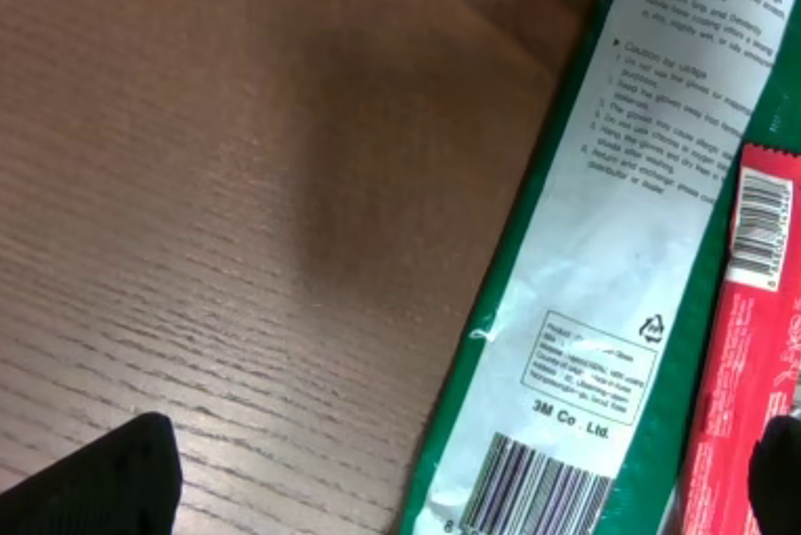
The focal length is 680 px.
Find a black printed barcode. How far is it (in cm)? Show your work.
Pixel: (535, 504)
Endpoints: (477, 481), (592, 528)
Size in the image = sqrt((592 - 477)^2 + (528 - 481)^2) = 124 px
Real size ≈ 3.5 cm
Distance from the camera = focal length * real size / size in the image = 680 * 3.5 / 124 = 19.2 cm
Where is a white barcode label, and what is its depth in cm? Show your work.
Pixel: (764, 191)
Endpoints: (751, 283), (768, 175)
Size in the image = sqrt((768 - 751)^2 + (283 - 175)^2) = 109 px
Real size ≈ 3.1 cm
Distance from the camera = focal length * real size / size in the image = 680 * 3.1 / 109 = 19.3 cm
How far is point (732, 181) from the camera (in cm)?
19.5
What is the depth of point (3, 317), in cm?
18.4
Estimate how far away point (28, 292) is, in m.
0.18
